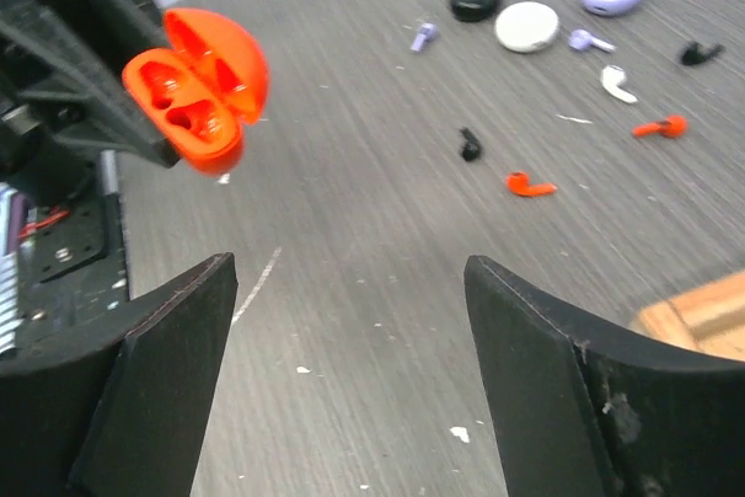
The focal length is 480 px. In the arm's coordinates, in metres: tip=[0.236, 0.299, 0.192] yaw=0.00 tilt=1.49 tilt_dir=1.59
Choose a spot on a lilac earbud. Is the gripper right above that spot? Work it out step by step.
Lilac earbud: pixel (582, 41)
Spot straight below the gripper: (417, 399)
Error right in the picture ≈ 0.156 m
Error up in the picture ≈ 0.262 m
Picture right, in the arm's axes = (cos(yaw), sin(yaw)) = (cos(0.00), sin(0.00)) = (1.000, 0.000)
Picture up, in the arm's axes = (-sin(yaw), cos(yaw)) = (0.000, 1.000)
Move = error right · picture right + error up · picture up = 0.156 · (1.000, 0.000) + 0.262 · (0.000, 1.000) = (0.156, 0.262) m
New position = tip + move = (0.236, 0.299) + (0.156, 0.262) = (0.392, 0.561) m
Length of the move = √(0.156² + 0.262²) = 0.305 m
Lined up (within 0.02 m)? 0.305 ≥ 0.02, so no
